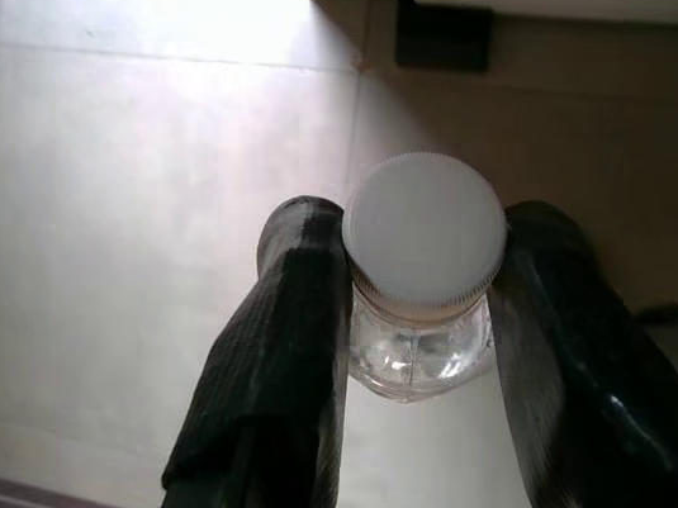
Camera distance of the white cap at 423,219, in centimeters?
Its depth is about 8.6 cm.
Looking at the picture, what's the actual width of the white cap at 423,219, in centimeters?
I'd say 2.6 cm.
